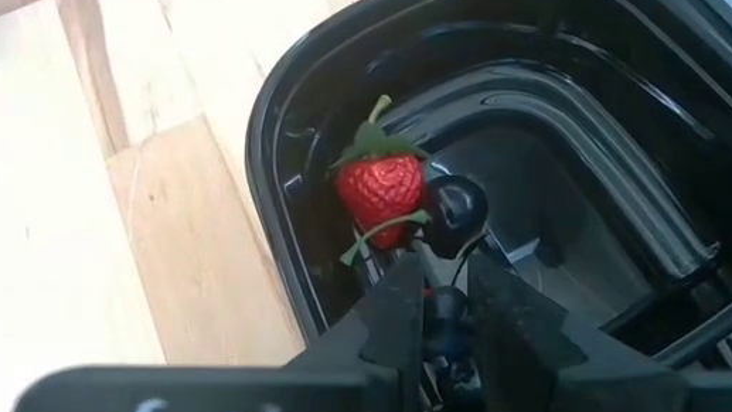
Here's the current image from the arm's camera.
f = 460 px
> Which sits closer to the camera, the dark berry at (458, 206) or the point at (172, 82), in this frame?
the dark berry at (458, 206)
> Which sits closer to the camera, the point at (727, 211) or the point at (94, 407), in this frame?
the point at (94, 407)
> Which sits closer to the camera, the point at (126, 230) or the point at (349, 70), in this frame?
the point at (349, 70)
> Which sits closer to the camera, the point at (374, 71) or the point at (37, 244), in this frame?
the point at (374, 71)
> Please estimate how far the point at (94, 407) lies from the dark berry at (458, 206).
around 11.3 centimeters
